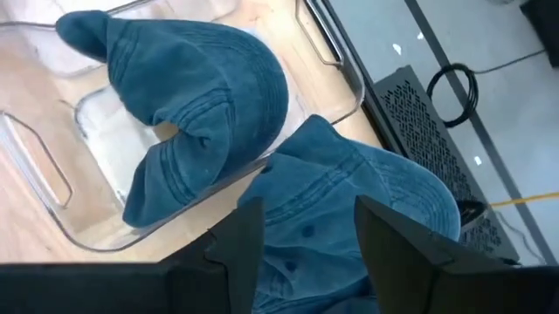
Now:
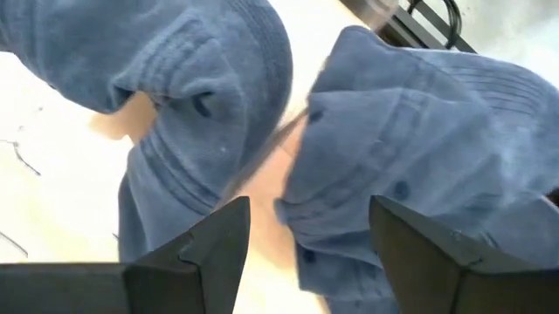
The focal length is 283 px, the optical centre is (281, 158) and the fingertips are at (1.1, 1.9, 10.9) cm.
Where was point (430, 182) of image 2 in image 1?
[328, 232]
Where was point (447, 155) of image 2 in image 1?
[346, 219]
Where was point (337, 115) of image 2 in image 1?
[279, 173]
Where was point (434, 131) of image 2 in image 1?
[337, 202]
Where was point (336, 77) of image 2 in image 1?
[293, 146]
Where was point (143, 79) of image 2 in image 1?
[173, 118]
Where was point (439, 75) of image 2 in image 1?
[364, 165]
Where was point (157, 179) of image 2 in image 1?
[163, 175]
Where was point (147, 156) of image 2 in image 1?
[161, 159]
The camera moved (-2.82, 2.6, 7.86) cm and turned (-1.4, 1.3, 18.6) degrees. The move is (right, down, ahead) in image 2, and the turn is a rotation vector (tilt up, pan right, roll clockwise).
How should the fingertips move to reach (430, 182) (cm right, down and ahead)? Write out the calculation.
Same point in image 1: (328, 232)
Lens distortion: small
Without the rotation = (328, 232) rotated by (1.4, -1.3, -18.6) degrees = (341, 207)
Parallax in x = 341 - 430 = -89 px
Pixels from centre = 341 - 281 = 60 px
Depth = (focal length * move right - pixels from centre * move ahead) / parallax = (283 * (-2.82) - 60 * 7.86) / (-89) = (-798.06 - 471.6) / (-89) = -1269.66 / (-89) = 14.3 cm
Right of the camera = (x - centre x) * depth / focal length = (430 - 281) * 14.3 / 283 = 7.5 cm
Down from the camera = (y - centre y) * depth / focal length = (182 - 158) * 14.3 / 283 = 1.2 cm
Offset = (right, down, depth) - fingertips = (7.5, 1.2, 14.3) - (1.1, 1.9, 10.9) = (6.4, -0.7, 3.4) cm
Is that point where the fingertips would close? no
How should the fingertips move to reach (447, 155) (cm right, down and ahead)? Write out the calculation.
Same point in image 1: (346, 219)
Lens distortion: small
Without the rotation = (346, 219) rotated by (1.4, -1.3, -18.6) degrees = (354, 189)
Parallax in x = 354 - 447 = -93 px
Pixels from centre = 354 - 281 = 73 px
Depth = (focal length * move right - pixels from centre * move ahead) / parallax = (283 * (-2.82) - 73 * 7.86) / (-93) = (-798.06 - 573.78) / (-93) = -1371.84 / (-93) = 14.8 cm
Right of the camera = (x - centre x) * depth / focal length = (447 - 281) * 14.8 / 283 = 8.7 cm
Down from the camera = (y - centre y) * depth / focal length = (155 - 158) * 14.8 / 283 = -0.2 cm
Offset = (right, down, depth) - fingertips = (8.7, -0.2, 14.8) - (1.1, 1.9, 10.9) = (7.6, -2.1, 3.9) cm
Is that point where the fingertips would close? no
